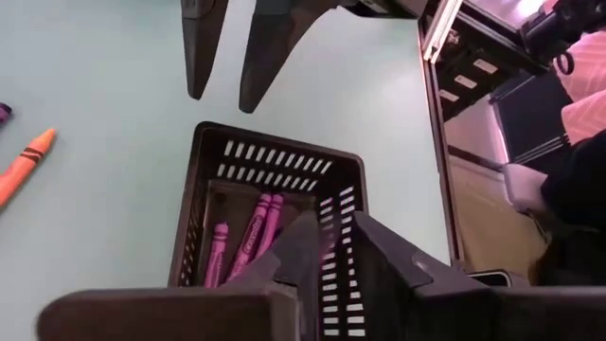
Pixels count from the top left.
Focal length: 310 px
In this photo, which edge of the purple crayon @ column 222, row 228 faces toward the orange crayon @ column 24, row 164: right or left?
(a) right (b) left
(b) left
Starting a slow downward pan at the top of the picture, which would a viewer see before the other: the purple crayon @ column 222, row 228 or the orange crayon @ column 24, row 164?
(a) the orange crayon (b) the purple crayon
(a) the orange crayon
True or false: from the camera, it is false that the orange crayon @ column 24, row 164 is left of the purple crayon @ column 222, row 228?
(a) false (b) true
(a) false
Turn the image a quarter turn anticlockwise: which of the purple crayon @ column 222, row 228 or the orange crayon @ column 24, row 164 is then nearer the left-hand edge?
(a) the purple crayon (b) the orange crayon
(b) the orange crayon
